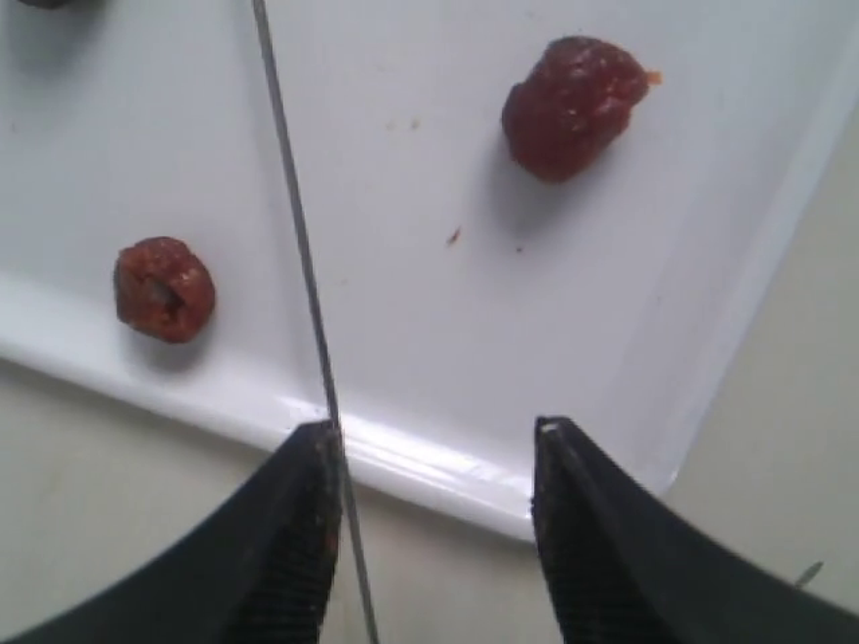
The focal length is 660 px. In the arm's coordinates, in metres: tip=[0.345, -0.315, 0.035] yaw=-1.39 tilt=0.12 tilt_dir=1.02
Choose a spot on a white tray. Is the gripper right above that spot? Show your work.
White tray: pixel (138, 134)
Where the gripper would land: (451, 368)
Gap right in the image ≈ -0.076 m
Gap up in the image ≈ 0.056 m
Image right, in the arm's axes = (cos(yaw), sin(yaw)) = (cos(-1.39), sin(-1.39)) = (0.180, -0.984)
Image up, in the arm's axes = (-sin(yaw), cos(yaw)) = (0.984, 0.180)
Move = gap right · image right + gap up · image up = -0.076 · (0.180, -0.984) + 0.056 · (0.984, 0.180) = (0.041, 0.085) m
Goal = tip + move = (0.345, -0.315) + (0.041, 0.085) = (0.386, -0.230) m
Length of the move = √(0.041² + 0.085²) = 0.094 m
Lined up (within 0.02 m)? 0.094 ≥ 0.02, so no
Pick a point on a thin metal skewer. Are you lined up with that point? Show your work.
Thin metal skewer: pixel (263, 30)
Where the gripper would land: (451, 368)
Gap right in the image ≈ -0.044 m
Gap up in the image ≈ 0.079 m
Image right, in the arm's axes = (cos(yaw), sin(yaw)) = (cos(-1.39), sin(-1.39)) = (0.180, -0.984)
Image up, in the arm's axes = (-sin(yaw), cos(yaw)) = (0.984, 0.180)
Move = gap right · image right + gap up · image up = -0.044 · (0.180, -0.984) + 0.079 · (0.984, 0.180) = (0.070, 0.058) m
Goal = tip + move = (0.345, -0.315) + (0.070, 0.058) = (0.415, -0.257) m
Length of the move = √(0.070² + 0.058²) = 0.091 m
Lined up (within 0.02 m)? 0.091 ≥ 0.02, so no
